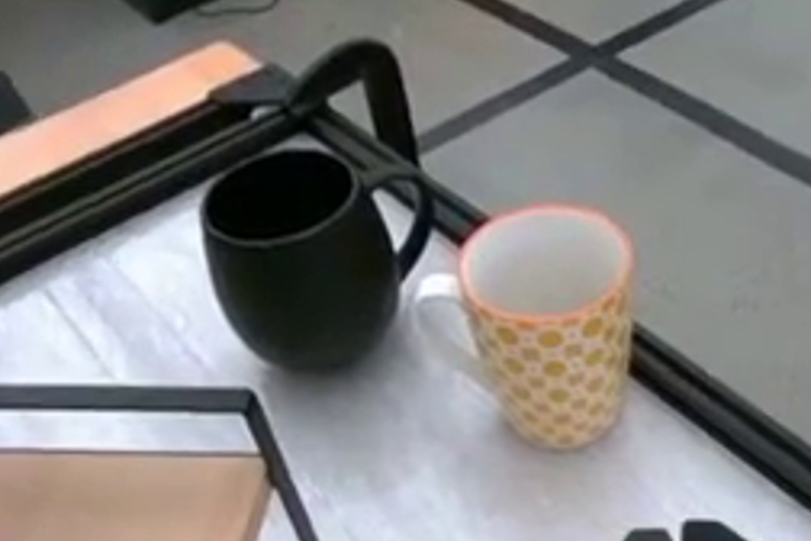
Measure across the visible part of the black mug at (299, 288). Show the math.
Physical span: about 12.1 cm
Edges: (281, 366), (330, 156)
Span in the image = sqrt((330 - 281)^2 + (366 - 156)^2) = 216 px
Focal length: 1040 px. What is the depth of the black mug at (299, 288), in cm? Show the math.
Distance from the camera = focal length * physical span / span in the image = 1040 * 12.1 / 216 = 58.3 cm
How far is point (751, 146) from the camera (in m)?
2.20
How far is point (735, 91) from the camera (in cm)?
235.3
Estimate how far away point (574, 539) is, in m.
0.52
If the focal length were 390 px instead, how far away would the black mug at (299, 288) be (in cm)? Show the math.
Distance from the camera = focal length * physical span / span in the image = 390 * 12.1 / 216 = 21.8 cm
